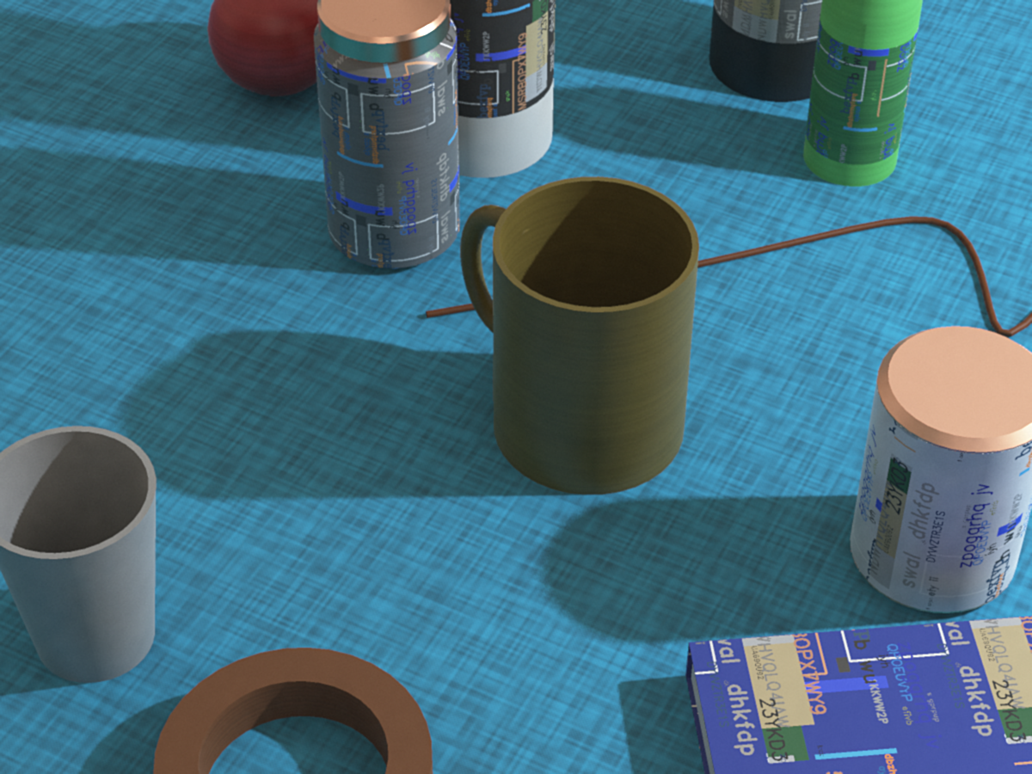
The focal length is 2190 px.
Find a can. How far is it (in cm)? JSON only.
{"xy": [946, 469], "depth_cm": 89.6}
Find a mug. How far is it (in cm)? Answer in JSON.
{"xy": [583, 363], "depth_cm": 95.3}
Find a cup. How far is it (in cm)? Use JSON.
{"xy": [74, 510], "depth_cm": 93.6}
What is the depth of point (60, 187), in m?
1.168
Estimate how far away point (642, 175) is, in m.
1.177
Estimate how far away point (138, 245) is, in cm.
113.5
